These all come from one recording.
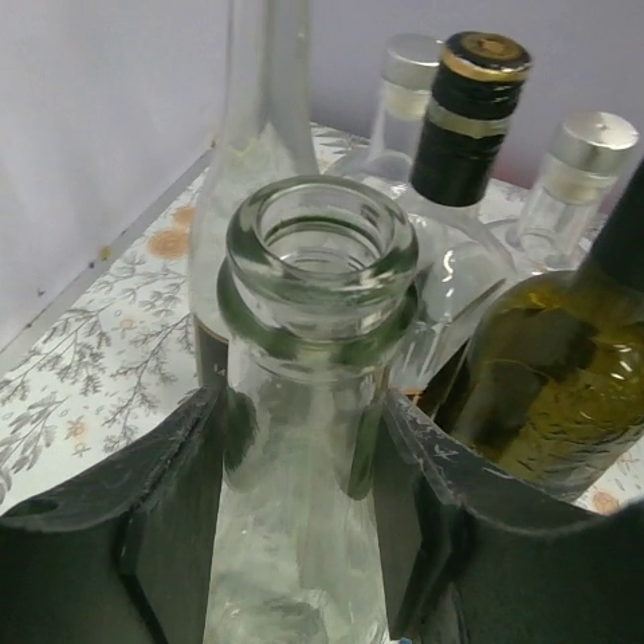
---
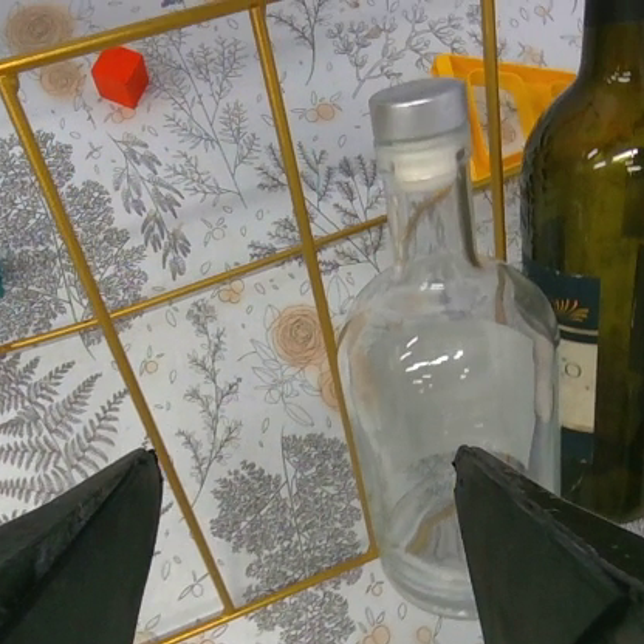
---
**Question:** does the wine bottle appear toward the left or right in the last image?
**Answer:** right

